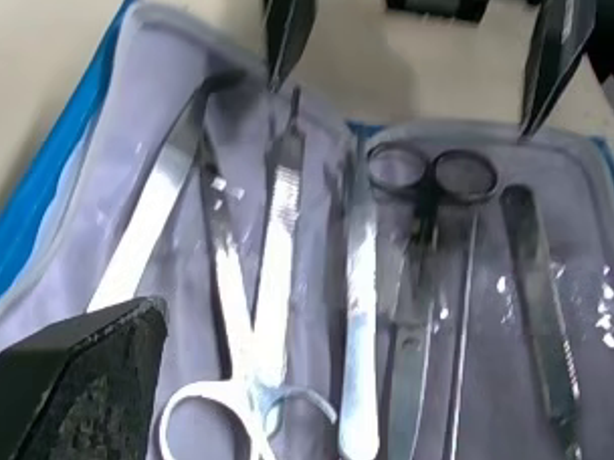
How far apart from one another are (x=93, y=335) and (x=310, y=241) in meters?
0.156

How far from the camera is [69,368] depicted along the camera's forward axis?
0.073m

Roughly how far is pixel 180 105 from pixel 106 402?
0.600 feet

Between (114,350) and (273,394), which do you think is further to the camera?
(273,394)

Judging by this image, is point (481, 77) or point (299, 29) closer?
point (299, 29)

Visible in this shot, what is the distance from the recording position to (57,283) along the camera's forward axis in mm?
197

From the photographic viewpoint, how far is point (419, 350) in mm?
210

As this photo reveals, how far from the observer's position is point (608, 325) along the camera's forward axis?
8.64 inches

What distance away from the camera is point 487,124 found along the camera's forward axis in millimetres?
292

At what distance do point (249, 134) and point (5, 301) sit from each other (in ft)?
0.347

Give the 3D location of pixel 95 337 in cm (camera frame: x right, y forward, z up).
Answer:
(-2.1, 8.1, -1.1)

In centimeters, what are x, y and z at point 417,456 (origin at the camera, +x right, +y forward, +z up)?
(2.7, 18.7, -5.4)

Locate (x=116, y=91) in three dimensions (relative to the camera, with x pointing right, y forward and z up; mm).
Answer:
(-55, 237, 40)

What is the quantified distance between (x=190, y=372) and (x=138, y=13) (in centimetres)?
12.0

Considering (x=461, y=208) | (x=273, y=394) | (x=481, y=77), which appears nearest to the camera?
(x=273, y=394)

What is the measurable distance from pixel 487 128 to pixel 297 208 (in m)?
0.087

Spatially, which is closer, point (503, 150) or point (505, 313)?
point (505, 313)

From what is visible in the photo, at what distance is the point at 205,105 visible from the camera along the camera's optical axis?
26.1 cm

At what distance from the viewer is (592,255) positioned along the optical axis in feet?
0.794

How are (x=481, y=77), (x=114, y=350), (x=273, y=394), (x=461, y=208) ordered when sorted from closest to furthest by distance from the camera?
1. (x=114, y=350)
2. (x=273, y=394)
3. (x=461, y=208)
4. (x=481, y=77)

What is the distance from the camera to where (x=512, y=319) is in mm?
220

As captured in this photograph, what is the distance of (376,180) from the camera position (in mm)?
260

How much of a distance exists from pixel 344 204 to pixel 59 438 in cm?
18.5
